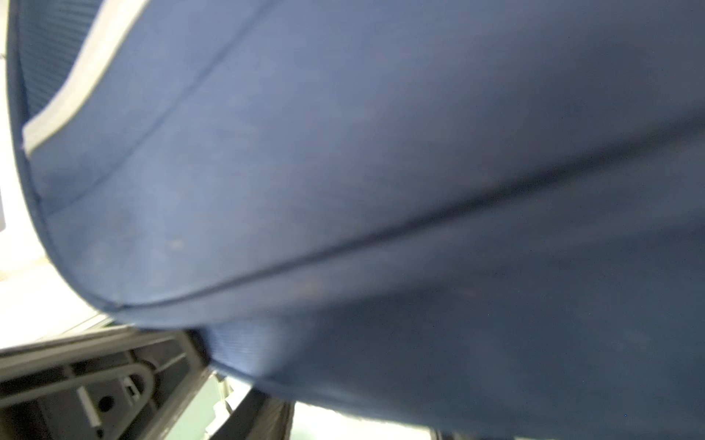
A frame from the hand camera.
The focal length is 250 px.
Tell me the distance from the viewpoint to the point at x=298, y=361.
78 mm
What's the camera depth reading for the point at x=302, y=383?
77 mm
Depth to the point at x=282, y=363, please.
78 mm
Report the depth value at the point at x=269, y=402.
69 mm
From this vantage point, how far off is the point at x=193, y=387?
75 mm
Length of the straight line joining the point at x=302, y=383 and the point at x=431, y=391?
40 mm
